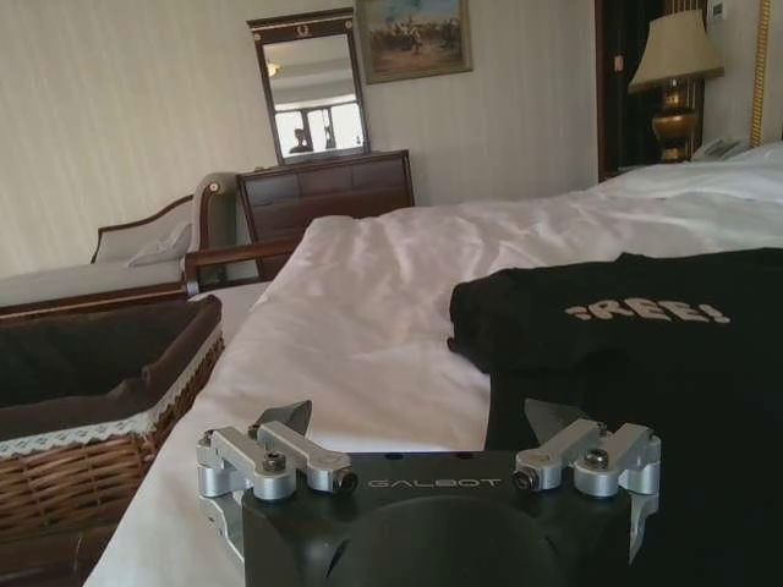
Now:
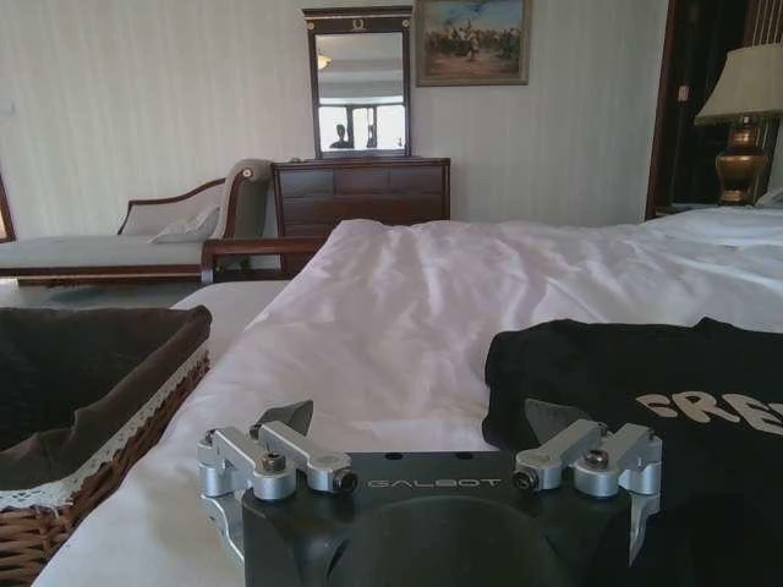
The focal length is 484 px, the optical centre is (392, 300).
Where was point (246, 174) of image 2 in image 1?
[213, 188]
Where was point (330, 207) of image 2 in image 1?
[299, 210]
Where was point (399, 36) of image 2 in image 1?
[344, 37]
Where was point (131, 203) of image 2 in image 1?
[101, 231]
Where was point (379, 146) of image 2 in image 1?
[338, 146]
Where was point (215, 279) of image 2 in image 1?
[201, 289]
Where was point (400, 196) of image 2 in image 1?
[365, 191]
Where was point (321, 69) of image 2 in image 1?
[272, 76]
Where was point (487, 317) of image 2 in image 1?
[450, 277]
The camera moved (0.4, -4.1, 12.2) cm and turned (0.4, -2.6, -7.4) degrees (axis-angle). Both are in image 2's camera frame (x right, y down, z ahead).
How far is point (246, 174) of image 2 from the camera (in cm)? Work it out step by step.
In image 1: (213, 188)
Lens distortion: small
Corrected for the turn = (213, 188) rotated by (-0.4, 2.6, 7.4) degrees = (253, 173)
Shift in x = 253 - 246 = 7 px, too small to triangulate
Depth ≈ 276.3 cm
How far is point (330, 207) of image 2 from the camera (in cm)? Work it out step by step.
In image 1: (299, 210)
Lens distortion: small
Corrected for the turn = (299, 210) rotated by (-0.4, 2.6, 7.4) degrees = (334, 204)
Shift in x = 334 - 330 = 4 px, too small to triangulate
Depth ≈ 306.3 cm
